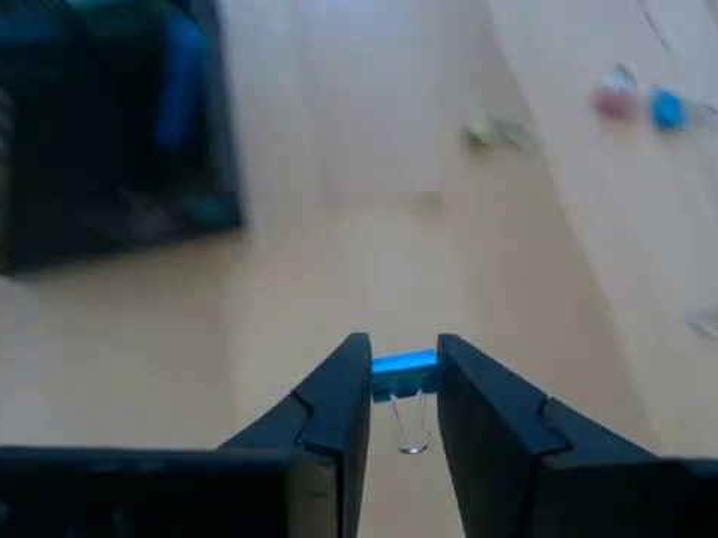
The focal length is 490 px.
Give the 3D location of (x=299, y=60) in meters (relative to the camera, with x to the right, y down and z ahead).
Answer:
(-0.028, -0.099, 0.229)

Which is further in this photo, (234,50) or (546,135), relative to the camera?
(234,50)

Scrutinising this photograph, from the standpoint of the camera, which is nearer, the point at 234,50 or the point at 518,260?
the point at 518,260

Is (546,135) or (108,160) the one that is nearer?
(108,160)

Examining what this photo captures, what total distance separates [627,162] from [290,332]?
0.155 meters

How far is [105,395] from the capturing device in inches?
7.22

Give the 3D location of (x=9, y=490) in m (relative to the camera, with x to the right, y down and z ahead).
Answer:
(-0.025, 0.016, 0.034)

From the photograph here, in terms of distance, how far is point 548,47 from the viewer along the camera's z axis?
22.3 centimetres

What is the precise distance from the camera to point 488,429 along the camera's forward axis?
7.1 centimetres

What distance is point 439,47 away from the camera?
22.7cm

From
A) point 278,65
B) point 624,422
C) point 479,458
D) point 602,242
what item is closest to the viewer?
point 479,458

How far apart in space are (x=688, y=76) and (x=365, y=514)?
0.743 feet

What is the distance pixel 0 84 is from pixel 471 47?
0.186 metres

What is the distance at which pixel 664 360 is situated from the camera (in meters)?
0.176

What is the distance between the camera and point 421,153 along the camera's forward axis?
0.209m

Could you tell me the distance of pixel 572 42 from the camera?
0.731ft

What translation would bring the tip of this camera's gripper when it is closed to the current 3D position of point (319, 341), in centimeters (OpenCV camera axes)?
(-2.4, 0.8, 7.6)

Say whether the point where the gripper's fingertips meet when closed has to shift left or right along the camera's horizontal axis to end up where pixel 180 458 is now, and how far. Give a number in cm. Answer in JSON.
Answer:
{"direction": "left", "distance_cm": 2.2}

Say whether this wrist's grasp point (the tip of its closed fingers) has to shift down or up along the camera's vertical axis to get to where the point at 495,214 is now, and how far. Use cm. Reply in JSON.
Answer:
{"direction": "up", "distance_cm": 4.2}

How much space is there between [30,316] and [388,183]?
0.158m

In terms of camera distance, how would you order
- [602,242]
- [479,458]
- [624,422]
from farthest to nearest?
[602,242]
[624,422]
[479,458]

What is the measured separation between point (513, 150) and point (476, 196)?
0.091 feet

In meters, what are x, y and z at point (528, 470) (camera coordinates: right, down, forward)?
(0.021, 0.025, 0.059)

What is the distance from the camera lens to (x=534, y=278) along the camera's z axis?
0.188 metres

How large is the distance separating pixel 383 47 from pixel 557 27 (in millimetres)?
81

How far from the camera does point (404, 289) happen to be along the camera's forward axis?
0.190 meters

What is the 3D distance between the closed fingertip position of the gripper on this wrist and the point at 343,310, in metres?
0.081
